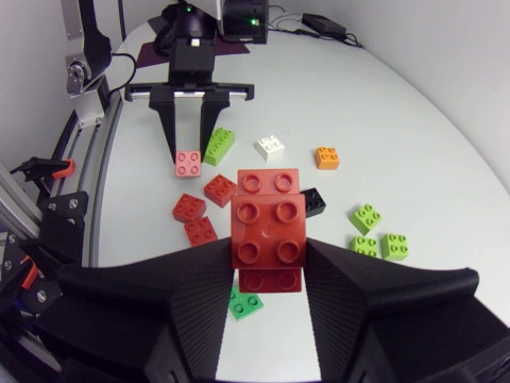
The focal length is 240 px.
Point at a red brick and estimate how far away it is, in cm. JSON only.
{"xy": [221, 187], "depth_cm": 30.4}
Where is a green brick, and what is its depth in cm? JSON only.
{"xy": [221, 142], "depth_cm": 35.7}
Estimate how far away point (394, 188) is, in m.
0.367
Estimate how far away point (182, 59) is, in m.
0.198
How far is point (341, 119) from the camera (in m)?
0.475
